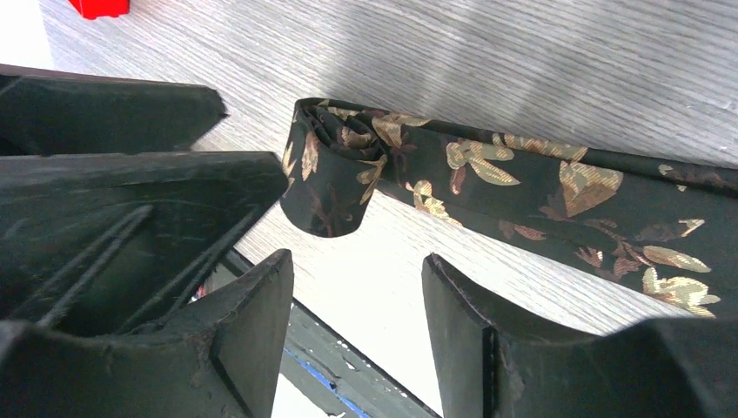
distance camera to the spot at pixel <636, 246>: 138 millimetres
the spot at pixel <655, 225> depth: 132 millimetres
direct distance the spot at pixel <521, 92>–the spot at pixel <70, 42>: 414 millimetres
the spot at pixel <712, 258> camera range: 126 millimetres
